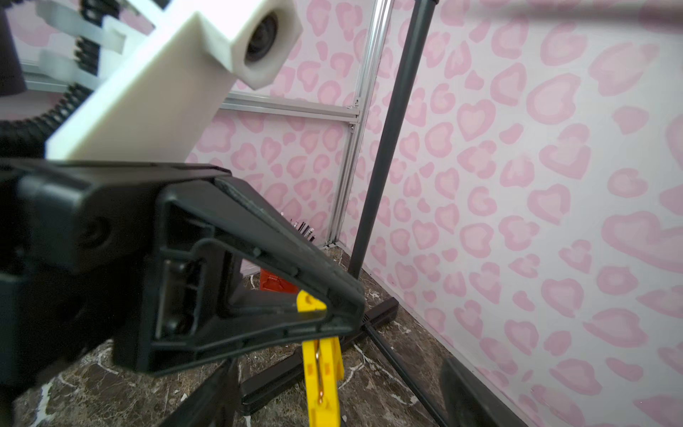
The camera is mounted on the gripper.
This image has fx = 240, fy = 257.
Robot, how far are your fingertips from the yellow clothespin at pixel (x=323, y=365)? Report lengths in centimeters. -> 0.9 cm
